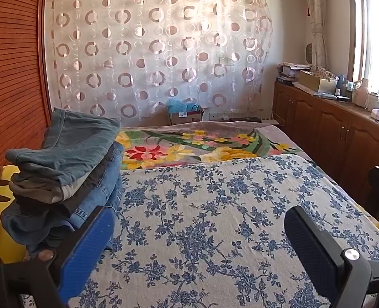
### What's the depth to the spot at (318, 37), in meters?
about 1.689 meters

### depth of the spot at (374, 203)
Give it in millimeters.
about 1061 millimeters

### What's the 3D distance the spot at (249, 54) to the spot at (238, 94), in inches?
about 17.4 inches

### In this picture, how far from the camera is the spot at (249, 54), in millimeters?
about 2014 millimeters

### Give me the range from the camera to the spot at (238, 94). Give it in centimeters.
about 219.6 centimeters

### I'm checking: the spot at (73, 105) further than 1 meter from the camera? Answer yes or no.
yes

